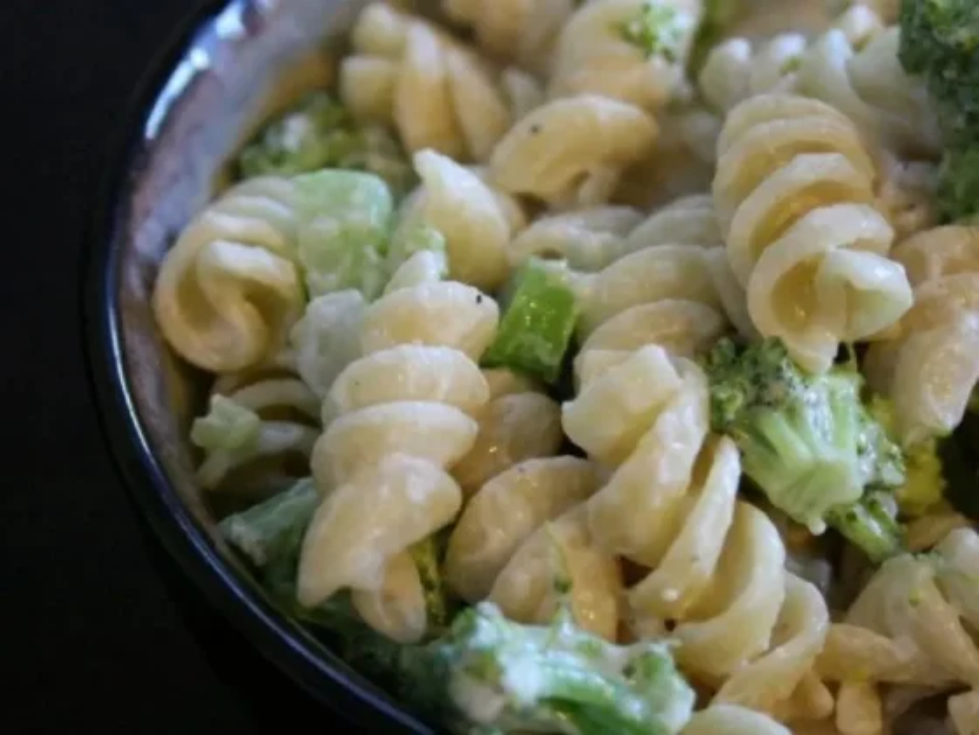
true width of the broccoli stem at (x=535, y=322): 0.007 metres
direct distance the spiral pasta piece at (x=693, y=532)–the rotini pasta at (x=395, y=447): 0.031 metres
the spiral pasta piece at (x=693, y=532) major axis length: 0.039 metres
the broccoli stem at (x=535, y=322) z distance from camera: 0.231 metres
